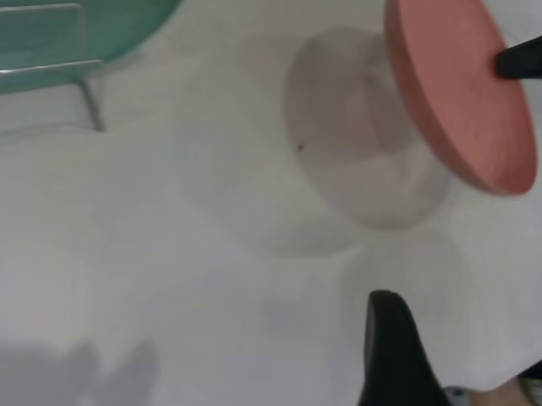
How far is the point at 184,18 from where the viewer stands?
449 millimetres

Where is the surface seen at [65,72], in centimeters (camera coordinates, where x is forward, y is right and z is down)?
(37.8, -14.5, -9.2)

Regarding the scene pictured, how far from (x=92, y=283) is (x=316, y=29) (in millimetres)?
312

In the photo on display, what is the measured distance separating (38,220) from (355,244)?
0.25 metres

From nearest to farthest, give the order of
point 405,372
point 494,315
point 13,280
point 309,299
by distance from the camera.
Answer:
point 405,372, point 13,280, point 309,299, point 494,315

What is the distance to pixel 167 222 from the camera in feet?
1.30

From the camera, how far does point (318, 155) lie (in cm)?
47.1

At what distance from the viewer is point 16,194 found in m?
0.36

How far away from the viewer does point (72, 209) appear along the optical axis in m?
0.37

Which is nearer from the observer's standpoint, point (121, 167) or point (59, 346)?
point (59, 346)

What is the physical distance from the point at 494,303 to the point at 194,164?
0.32 metres

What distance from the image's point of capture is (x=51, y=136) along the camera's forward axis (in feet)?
1.24

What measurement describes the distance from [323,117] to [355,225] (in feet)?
0.34

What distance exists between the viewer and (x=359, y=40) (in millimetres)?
529

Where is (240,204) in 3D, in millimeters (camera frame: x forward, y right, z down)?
(425, -25, 1)

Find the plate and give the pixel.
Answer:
[452,90]

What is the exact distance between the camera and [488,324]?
50.7cm

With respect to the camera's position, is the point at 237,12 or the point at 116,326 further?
the point at 237,12
